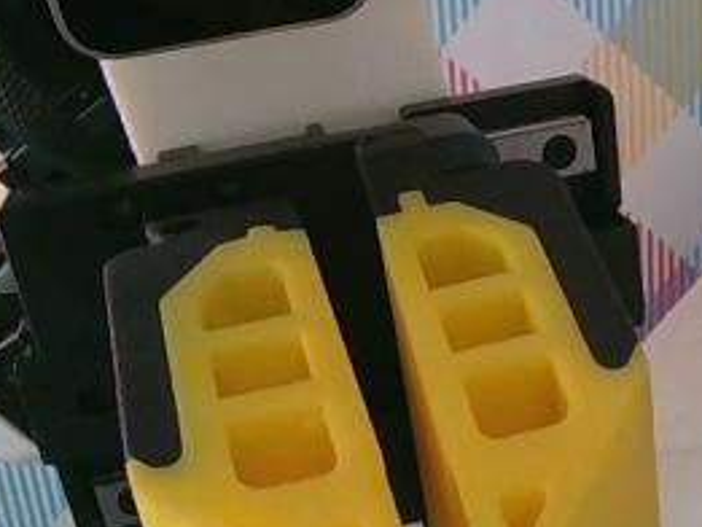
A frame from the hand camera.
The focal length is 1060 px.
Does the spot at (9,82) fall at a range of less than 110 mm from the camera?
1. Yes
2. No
2.
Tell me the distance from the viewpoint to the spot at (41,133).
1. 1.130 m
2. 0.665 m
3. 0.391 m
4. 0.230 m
4.
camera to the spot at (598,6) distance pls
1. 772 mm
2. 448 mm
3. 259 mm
1.
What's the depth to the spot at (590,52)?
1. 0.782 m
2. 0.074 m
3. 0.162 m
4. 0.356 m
1.
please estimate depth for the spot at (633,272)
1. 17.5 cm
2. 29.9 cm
1.
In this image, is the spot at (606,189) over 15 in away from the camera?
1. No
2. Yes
1.
